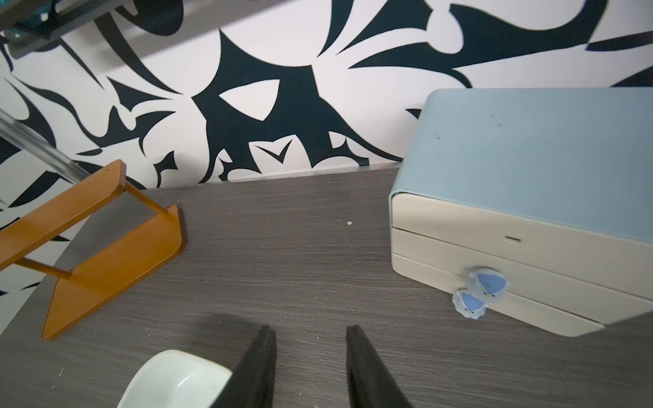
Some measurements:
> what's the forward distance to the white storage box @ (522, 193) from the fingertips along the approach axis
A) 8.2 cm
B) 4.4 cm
A
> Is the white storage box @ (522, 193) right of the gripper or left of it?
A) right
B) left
A
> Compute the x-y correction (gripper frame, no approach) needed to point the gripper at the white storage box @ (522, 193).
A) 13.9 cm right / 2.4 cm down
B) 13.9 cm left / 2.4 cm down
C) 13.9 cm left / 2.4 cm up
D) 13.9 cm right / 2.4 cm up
D
